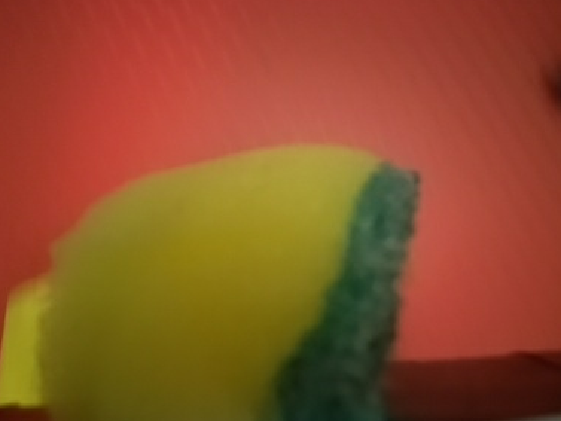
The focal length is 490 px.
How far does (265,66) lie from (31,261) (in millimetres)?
115

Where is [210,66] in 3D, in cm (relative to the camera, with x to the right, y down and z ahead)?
(-2.6, -5.4, 18.7)

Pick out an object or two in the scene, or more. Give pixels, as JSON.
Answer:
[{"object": "green sponge", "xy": [207, 293]}]

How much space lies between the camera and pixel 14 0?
7.31 inches

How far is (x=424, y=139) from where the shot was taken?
0.19 metres

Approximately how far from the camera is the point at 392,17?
190 mm

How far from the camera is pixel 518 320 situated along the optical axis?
188mm

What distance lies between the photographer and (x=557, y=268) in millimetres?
189

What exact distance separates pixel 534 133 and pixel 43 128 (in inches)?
7.36

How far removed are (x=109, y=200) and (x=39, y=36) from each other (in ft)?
0.22

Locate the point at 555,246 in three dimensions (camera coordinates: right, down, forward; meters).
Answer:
(0.107, 0.013, 0.189)

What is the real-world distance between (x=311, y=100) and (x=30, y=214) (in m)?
0.12

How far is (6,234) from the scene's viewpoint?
183 mm

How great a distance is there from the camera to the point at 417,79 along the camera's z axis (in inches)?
7.45

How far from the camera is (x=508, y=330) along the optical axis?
0.19m
